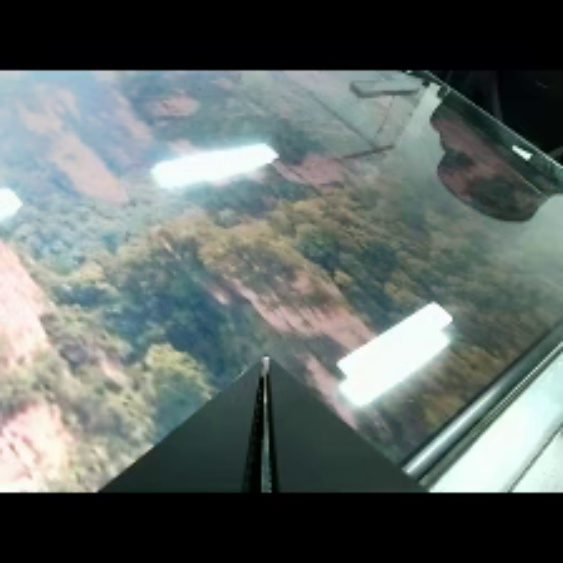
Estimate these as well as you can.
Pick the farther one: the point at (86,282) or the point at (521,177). the point at (521,177)
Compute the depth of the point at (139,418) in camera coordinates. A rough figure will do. 37 cm
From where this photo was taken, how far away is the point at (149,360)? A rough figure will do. 40 cm
